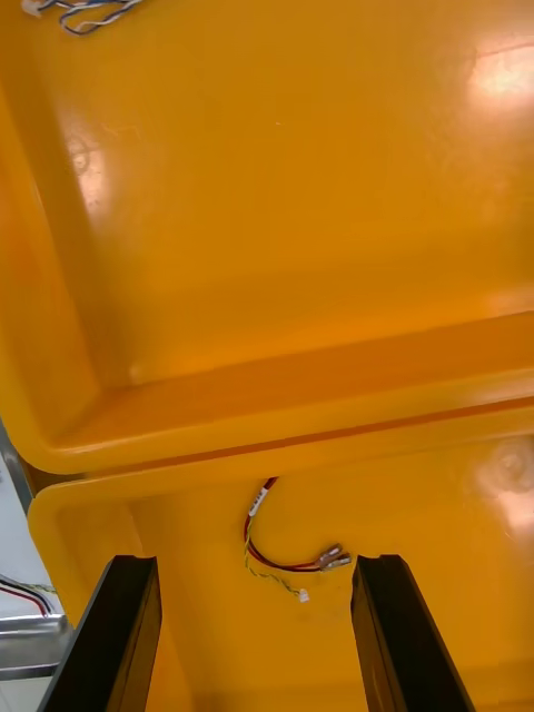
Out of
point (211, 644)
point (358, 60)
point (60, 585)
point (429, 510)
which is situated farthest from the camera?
point (211, 644)

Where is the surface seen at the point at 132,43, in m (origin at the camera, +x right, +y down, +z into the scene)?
(-0.062, -0.155, 0.216)

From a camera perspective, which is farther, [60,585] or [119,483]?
[60,585]

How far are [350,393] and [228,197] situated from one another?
12.3 centimetres

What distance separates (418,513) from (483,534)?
0.048 m

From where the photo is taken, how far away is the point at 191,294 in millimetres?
254

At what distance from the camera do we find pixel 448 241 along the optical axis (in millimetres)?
240

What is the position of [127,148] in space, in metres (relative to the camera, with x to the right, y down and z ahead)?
(-0.069, -0.110, 0.231)

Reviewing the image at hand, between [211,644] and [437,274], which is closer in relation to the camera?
[437,274]

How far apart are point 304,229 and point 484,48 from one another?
12.1cm

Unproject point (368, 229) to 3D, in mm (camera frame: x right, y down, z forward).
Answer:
(61, -69, 239)

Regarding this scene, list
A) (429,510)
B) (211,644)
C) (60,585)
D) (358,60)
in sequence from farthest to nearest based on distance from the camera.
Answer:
(211,644) → (429,510) → (60,585) → (358,60)

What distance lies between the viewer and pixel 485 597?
1.012 feet

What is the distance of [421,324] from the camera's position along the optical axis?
25.4 centimetres

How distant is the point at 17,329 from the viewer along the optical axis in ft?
0.675

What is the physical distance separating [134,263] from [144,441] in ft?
0.337

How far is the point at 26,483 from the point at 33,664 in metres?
0.154

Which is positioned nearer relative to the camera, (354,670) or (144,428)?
(144,428)

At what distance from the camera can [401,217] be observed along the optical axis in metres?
0.237

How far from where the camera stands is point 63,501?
221mm

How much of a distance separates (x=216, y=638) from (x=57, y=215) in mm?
315

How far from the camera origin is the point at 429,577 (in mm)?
305

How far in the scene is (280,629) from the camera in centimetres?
32.4
